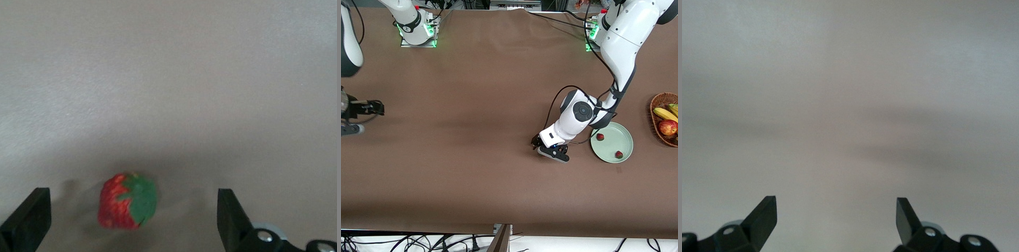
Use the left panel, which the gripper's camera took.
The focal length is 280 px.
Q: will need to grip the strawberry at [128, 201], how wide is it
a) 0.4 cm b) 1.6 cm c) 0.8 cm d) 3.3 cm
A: d)
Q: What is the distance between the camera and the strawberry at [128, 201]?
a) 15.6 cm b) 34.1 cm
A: a)
